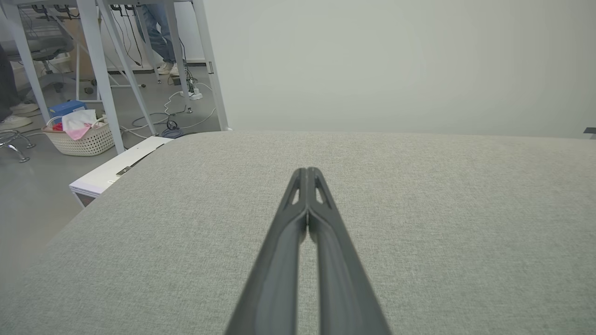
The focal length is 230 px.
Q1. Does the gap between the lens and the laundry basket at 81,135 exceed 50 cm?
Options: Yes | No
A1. Yes

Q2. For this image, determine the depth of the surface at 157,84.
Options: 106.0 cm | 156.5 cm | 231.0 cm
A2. 231.0 cm

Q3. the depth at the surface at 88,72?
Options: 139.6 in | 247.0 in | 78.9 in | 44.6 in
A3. 78.9 in

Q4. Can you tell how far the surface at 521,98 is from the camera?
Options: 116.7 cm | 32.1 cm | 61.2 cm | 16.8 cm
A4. 61.2 cm

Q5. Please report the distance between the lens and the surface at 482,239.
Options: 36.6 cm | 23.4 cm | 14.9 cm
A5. 23.4 cm

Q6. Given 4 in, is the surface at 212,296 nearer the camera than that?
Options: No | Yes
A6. No

